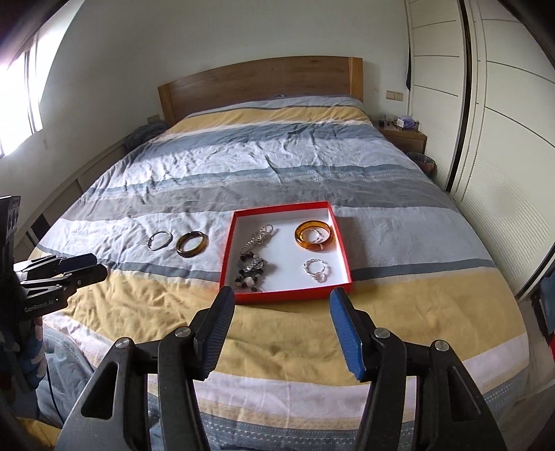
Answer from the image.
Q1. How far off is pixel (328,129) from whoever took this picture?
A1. 105.4 centimetres

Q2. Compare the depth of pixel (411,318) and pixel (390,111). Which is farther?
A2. Pixel (390,111)

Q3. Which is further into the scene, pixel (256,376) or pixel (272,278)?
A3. Pixel (272,278)

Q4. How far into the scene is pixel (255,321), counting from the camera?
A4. 29.4 centimetres

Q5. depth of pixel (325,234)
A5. 42.6 centimetres

